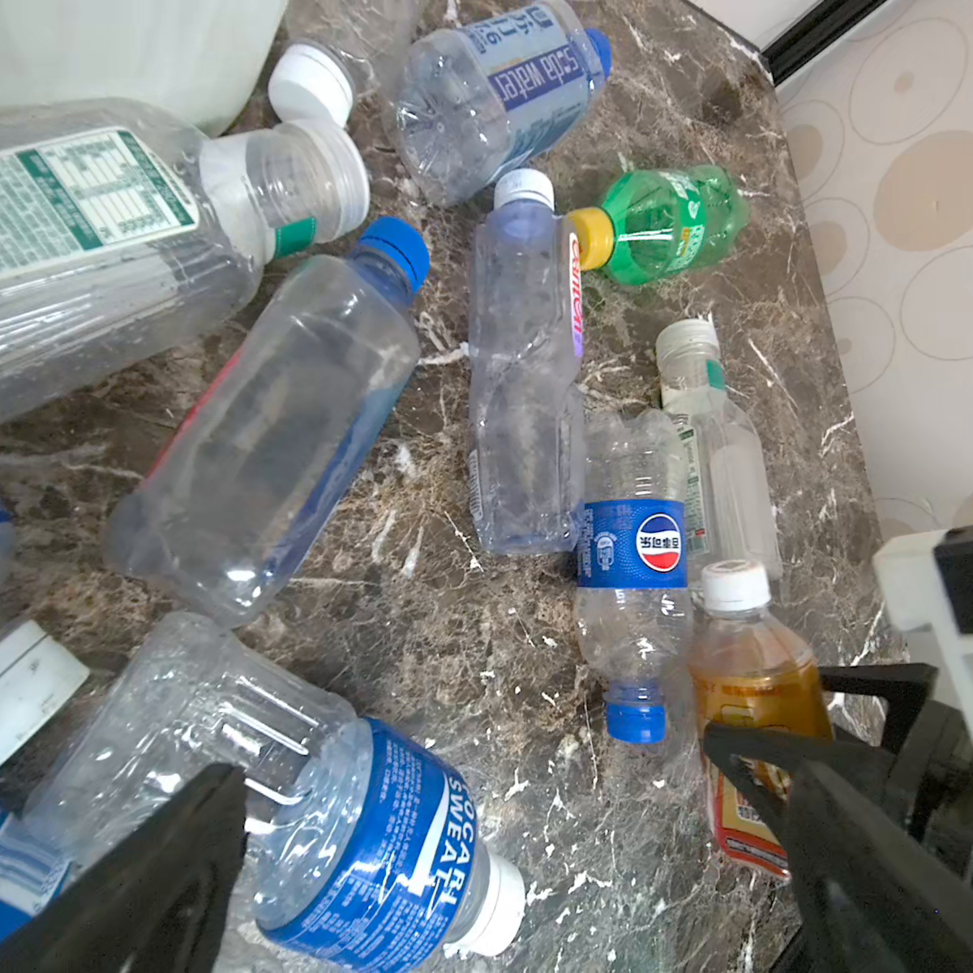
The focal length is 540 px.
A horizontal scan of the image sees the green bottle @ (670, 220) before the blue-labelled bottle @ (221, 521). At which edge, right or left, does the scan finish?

Left.

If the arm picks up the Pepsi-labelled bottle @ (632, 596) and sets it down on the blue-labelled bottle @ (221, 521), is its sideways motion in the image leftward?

Yes.

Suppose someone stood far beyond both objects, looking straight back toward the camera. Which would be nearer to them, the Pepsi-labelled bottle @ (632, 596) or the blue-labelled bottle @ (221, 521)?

The Pepsi-labelled bottle.

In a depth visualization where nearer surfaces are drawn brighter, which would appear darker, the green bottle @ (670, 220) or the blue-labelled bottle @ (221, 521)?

The green bottle.

